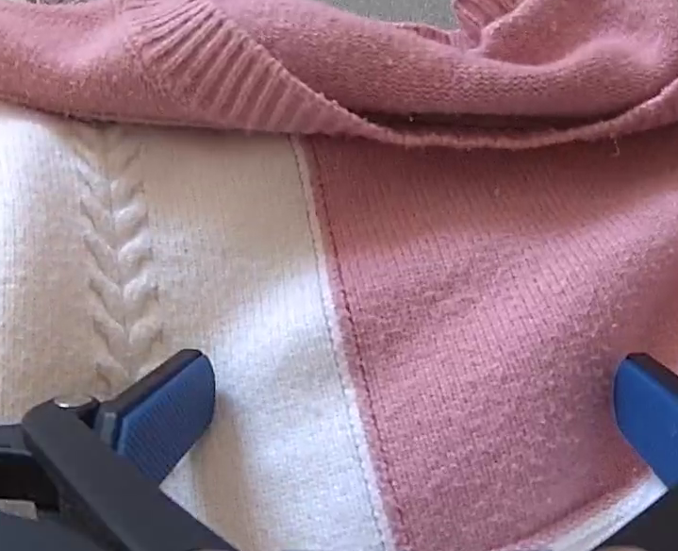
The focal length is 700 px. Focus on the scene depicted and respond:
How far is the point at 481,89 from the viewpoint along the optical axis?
171mm

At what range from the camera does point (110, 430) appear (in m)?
0.106

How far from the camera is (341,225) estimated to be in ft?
0.586

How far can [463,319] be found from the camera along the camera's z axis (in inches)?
6.49

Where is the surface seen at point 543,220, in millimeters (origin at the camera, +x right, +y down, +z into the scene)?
(54, -14, 179)

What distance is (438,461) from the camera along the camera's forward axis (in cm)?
14.7

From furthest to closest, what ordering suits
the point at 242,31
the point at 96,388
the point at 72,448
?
1. the point at 242,31
2. the point at 96,388
3. the point at 72,448

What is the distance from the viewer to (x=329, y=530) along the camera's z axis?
14.1 centimetres

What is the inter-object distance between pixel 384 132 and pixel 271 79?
0.103 ft

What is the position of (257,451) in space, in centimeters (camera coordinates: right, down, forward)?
(-1.8, 3.8, 14.9)

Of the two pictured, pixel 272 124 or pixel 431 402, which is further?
pixel 272 124

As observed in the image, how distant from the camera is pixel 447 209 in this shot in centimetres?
18.1

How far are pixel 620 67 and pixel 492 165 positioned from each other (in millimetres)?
45

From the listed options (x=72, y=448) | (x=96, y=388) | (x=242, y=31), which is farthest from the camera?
(x=242, y=31)

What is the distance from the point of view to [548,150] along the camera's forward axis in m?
0.188

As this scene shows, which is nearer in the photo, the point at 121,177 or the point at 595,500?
the point at 595,500

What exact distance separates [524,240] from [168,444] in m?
0.103

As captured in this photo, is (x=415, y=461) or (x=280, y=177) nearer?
(x=415, y=461)

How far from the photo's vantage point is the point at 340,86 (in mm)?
172

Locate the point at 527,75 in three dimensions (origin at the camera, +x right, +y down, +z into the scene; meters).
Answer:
(0.048, -0.052, 0.172)

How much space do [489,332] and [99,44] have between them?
12.7cm

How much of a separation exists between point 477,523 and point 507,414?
0.025 m

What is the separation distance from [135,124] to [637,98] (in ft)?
0.456
